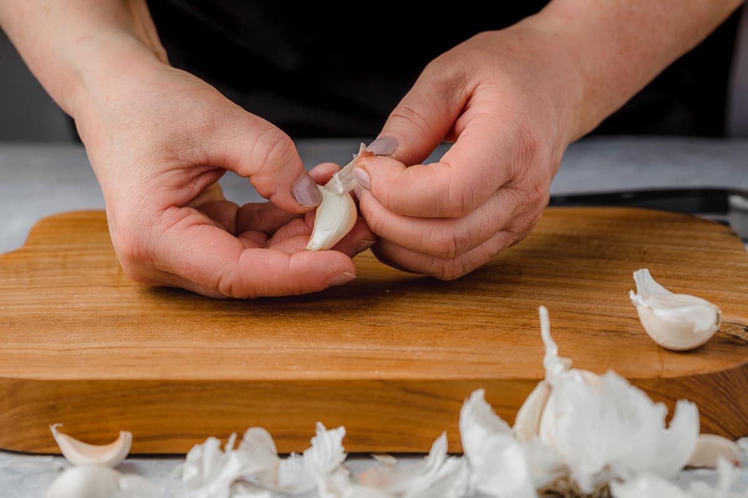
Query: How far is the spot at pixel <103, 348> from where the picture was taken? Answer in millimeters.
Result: 369
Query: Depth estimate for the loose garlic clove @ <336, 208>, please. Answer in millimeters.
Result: 395
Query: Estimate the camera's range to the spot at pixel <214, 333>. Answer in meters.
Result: 0.377
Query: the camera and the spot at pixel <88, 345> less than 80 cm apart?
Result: Yep.
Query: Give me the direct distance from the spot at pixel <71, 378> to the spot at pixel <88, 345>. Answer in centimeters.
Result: 2.2
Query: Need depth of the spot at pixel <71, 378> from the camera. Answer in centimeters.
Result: 35.1
